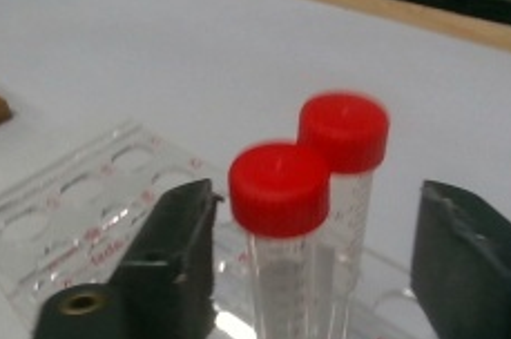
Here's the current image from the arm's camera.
> Is the red cap seen at x=280, y=172's width under 3 centimetres? Write 1 for yes and 0 for no.
1
